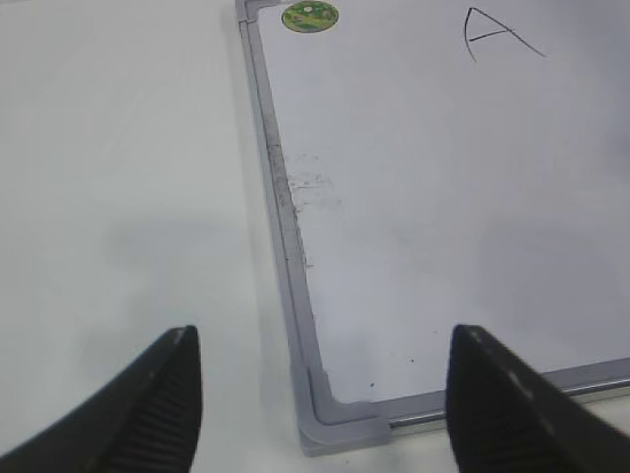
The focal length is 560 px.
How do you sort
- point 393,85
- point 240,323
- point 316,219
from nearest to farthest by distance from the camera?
point 240,323, point 316,219, point 393,85

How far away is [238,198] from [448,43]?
25.4 cm

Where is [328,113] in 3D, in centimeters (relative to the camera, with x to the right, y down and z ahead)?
(1.1, -10.2, 46.3)

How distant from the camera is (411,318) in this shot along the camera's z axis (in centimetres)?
34.4

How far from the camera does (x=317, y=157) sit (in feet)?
1.42

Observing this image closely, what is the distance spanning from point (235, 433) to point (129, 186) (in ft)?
0.69

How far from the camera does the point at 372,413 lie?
1.006 feet

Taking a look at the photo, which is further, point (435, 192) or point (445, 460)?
point (435, 192)

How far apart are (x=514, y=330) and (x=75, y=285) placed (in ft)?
0.92

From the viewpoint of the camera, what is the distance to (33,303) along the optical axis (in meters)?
0.37

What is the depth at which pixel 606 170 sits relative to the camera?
41.1cm

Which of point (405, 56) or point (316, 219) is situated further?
point (405, 56)

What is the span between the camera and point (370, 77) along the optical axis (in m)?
0.49

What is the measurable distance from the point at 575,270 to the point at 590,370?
6.8 centimetres

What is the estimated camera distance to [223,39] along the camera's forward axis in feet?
1.78

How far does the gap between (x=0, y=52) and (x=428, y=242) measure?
17.90 inches

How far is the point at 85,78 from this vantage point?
1.688ft

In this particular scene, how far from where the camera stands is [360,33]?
0.53m

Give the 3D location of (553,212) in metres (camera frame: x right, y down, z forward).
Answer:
(0.163, -0.016, 0.389)

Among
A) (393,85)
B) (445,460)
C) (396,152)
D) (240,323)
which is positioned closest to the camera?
(445,460)

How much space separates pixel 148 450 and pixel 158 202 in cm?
34.5

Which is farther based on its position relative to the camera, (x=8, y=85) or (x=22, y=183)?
(x=8, y=85)

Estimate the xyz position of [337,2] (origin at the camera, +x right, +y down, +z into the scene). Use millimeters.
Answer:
(23, -237, 568)
